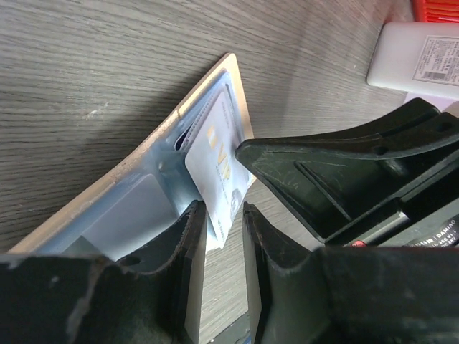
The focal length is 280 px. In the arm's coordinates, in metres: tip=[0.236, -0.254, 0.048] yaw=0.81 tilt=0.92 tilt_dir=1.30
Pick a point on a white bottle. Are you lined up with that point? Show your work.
White bottle: pixel (417, 54)
Going straight down, the gripper lands at: (193, 192)
Gap right in the image ~ 0.305 m
Gap up in the image ~ 0.058 m
Image right, in the arm's axes = (cos(yaw), sin(yaw)) = (cos(0.81), sin(0.81)) = (0.689, 0.724)
Image up, in the arm's axes = (-sin(yaw), cos(yaw)) = (-0.724, 0.689)
Move = gap right * image right + gap up * image up = 0.305 * (0.689, 0.724) + 0.058 * (-0.724, 0.689) = (0.168, 0.261) m
Target = tip + move = (0.236, -0.254) + (0.168, 0.261) = (0.404, 0.007) m
Length of the move = sqrt(0.168**2 + 0.261**2) = 0.310 m
Lined up (within 0.02 m)? 0.310 >= 0.02, so no
